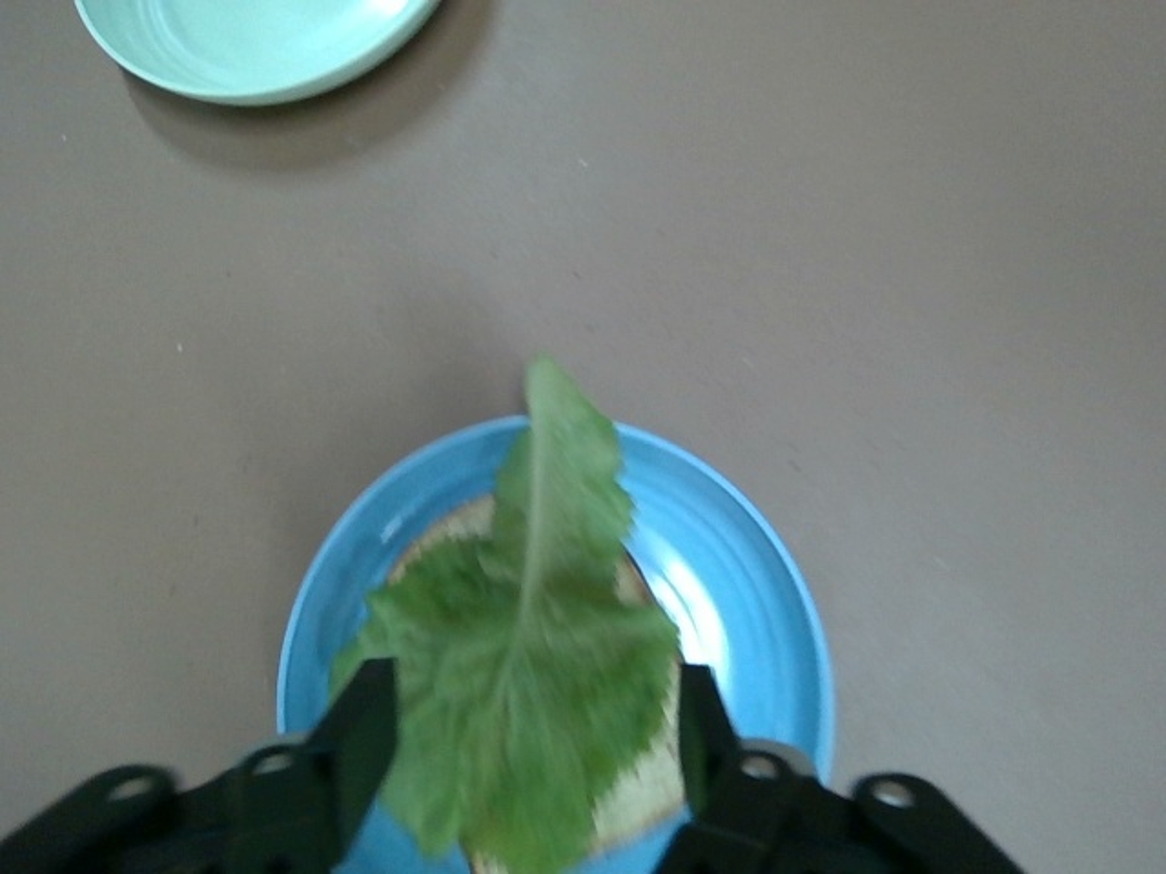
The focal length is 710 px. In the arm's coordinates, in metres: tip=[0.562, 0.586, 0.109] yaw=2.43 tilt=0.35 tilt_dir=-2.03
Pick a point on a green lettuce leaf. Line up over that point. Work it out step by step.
Green lettuce leaf: pixel (529, 638)
Spot straight below the gripper: (577, 665)
Error right in the image: about -0.016 m
Error up in the image: about 0.010 m
Image right, in the arm's axes = (cos(yaw), sin(yaw)) = (cos(2.43), sin(2.43)) = (-0.757, 0.653)
Image up, in the arm's axes = (-sin(yaw), cos(yaw)) = (-0.653, -0.757)
Move = error right * image right + error up * image up = -0.016 * (-0.757, 0.653) + 0.010 * (-0.653, -0.757) = (0.006, -0.018) m
New position = tip + move = (0.562, 0.586) + (0.006, -0.018) = (0.568, 0.568) m
Length of the move = sqrt(0.006^2 + (-0.018)^2) = 0.019 m
Lined up before the move (within 0.02 m)? 0.019 < 0.02, so yes
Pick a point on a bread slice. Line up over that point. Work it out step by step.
Bread slice: pixel (638, 811)
Spot straight below the gripper: (577, 665)
Error right in the image: about 0.018 m
Error up in the image: about -0.052 m
Image right, in the arm's axes = (cos(yaw), sin(yaw)) = (cos(2.43), sin(2.43)) = (-0.757, 0.653)
Image up, in the arm's axes = (-sin(yaw), cos(yaw)) = (-0.653, -0.757)
Move = error right * image right + error up * image up = 0.018 * (-0.757, 0.653) + (-0.052) * (-0.653, -0.757) = (0.020, 0.051) m
New position = tip + move = (0.562, 0.586) + (0.020, 0.051) = (0.582, 0.637) m
Length of the move = sqrt(0.020^2 + 0.051^2) = 0.055 m
Lined up before the move (within 0.02 m)? 0.055 >= 0.02, so no
